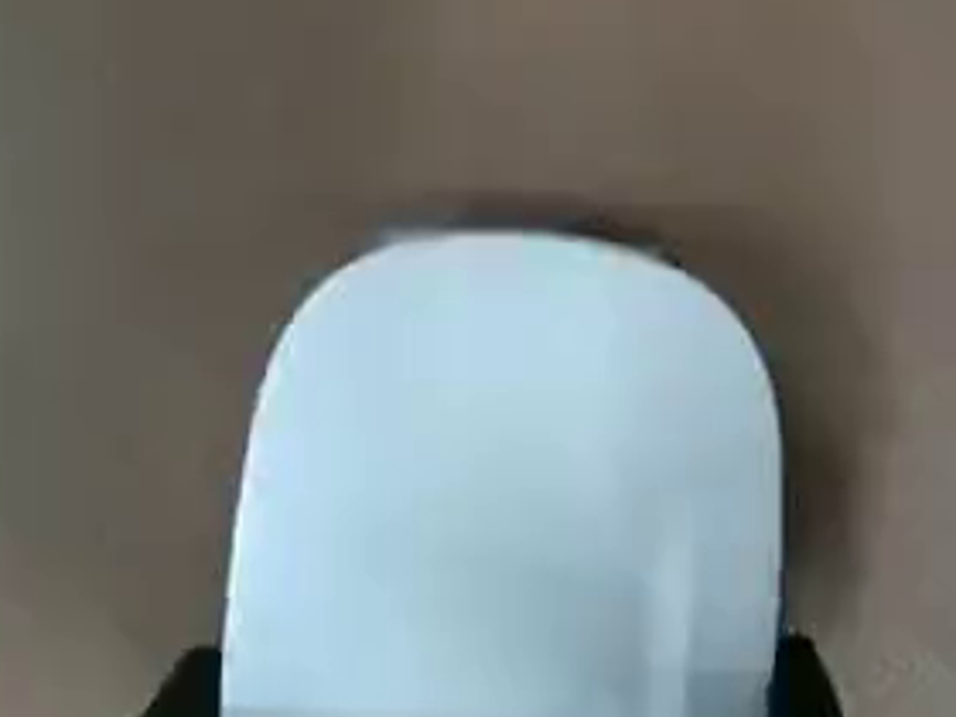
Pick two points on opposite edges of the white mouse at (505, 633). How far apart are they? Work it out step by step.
Actual size ≈ 5.6 cm
Edge pixels: (223, 633), (776, 633)
Size in pixels = 776 − 223 = 553 px
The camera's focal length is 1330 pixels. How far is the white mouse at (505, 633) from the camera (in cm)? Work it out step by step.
Distance from the camera = focal length × actual size ÷ size in pixels = 1330 × 5.6 ÷ 553 = 13.5 cm
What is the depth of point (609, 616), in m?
0.13
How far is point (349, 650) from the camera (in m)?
0.13
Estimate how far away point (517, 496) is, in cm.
13.2
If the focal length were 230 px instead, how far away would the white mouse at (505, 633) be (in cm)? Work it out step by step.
Distance from the camera = focal length × actual size ÷ size in pixels = 230 × 5.6 ÷ 553 = 2.3 cm
